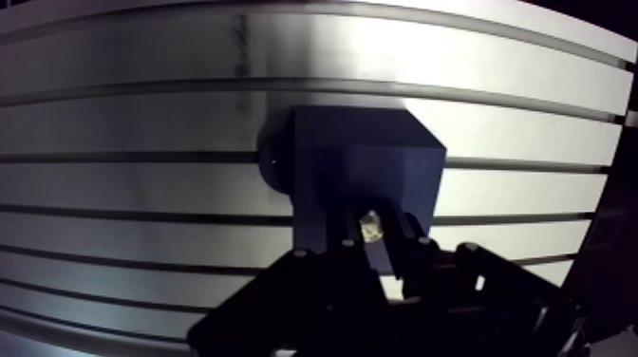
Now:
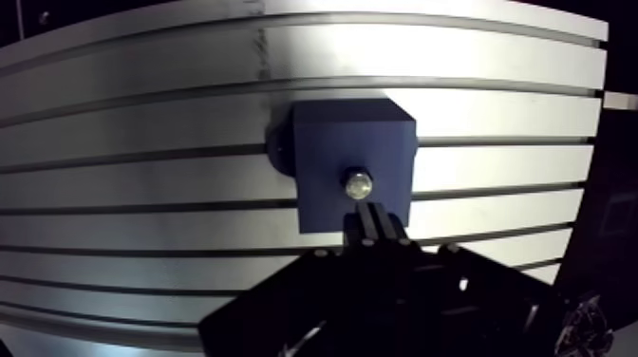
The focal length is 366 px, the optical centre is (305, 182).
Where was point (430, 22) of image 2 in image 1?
[447, 22]
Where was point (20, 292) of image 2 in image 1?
out of view
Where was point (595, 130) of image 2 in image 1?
[611, 159]
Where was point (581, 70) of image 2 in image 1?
[605, 93]
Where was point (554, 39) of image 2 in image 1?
[582, 55]
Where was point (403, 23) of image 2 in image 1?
[415, 20]
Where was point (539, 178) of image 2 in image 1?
[547, 207]
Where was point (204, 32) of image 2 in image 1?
[175, 15]
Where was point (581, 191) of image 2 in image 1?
[588, 223]
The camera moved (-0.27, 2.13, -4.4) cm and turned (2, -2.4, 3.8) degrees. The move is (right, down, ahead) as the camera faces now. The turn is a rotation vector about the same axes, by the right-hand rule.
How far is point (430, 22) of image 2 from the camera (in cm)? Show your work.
In image 1: (447, 22)
Lens distortion: too large to triangulate
Depth by eye ≈ 25.5 cm
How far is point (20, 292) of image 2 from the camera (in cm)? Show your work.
In image 1: out of view, so can't triangulate
Depth by eye ≈ 36.0 cm
